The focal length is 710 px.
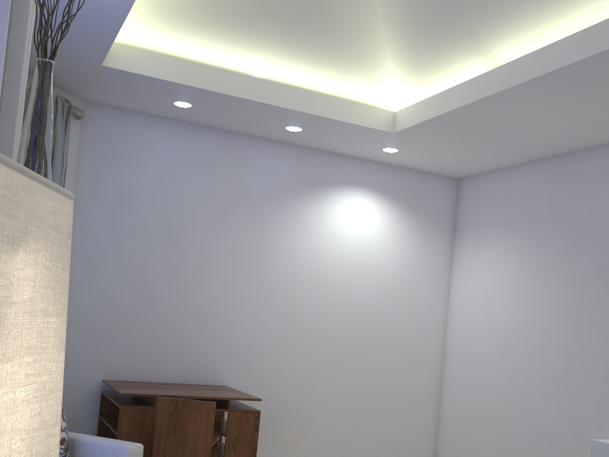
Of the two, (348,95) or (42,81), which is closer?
(42,81)

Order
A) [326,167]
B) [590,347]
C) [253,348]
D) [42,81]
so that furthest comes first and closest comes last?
[326,167], [253,348], [590,347], [42,81]

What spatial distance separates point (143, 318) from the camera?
5.04 metres

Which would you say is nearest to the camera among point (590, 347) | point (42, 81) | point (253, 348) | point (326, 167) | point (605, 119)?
point (42, 81)

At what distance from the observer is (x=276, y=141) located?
5.58 m

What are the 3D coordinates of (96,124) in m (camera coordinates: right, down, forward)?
(-1.44, -0.71, 5.03)

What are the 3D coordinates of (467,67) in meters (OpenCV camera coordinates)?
(1.00, -0.98, 4.43)

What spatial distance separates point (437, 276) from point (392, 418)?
1.28m

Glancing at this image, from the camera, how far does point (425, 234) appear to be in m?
6.09

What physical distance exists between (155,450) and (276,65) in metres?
2.55

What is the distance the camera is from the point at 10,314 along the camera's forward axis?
0.50 m

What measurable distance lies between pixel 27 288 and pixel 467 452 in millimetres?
5565

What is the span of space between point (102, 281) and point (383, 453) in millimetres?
2669

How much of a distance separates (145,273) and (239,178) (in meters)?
1.01

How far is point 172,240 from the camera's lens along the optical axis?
5.18m

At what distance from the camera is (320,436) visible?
5.52 m

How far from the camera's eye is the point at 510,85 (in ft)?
12.9

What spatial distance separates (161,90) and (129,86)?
20cm

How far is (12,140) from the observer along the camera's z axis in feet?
3.99

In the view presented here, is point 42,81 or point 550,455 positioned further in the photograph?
point 550,455

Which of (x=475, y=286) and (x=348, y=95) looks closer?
(x=348, y=95)

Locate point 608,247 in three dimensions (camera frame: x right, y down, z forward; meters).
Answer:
(2.00, 0.12, 4.63)

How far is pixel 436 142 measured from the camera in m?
5.17
